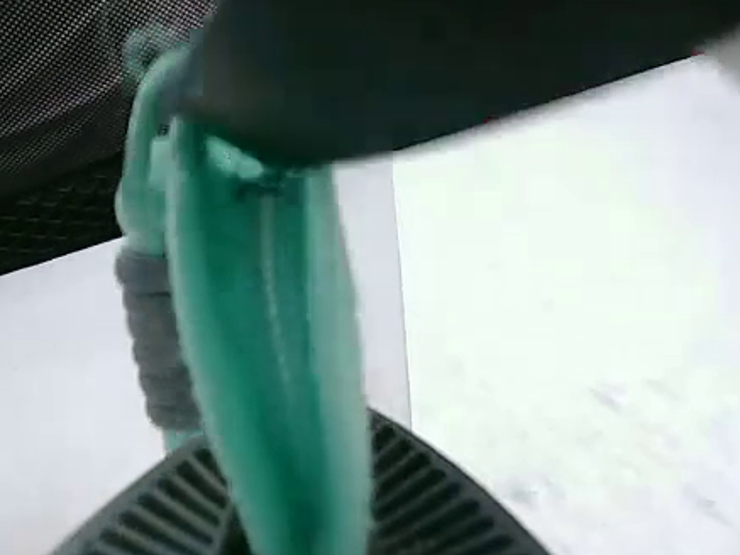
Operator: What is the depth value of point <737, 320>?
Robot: 36.5 centimeters.
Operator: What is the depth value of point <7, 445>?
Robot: 32.5 centimeters.
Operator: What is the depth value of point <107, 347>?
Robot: 37.0 centimeters.
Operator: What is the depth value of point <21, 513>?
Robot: 29.8 centimeters.
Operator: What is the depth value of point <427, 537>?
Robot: 10.0 centimeters.
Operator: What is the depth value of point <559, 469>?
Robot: 30.3 centimeters.
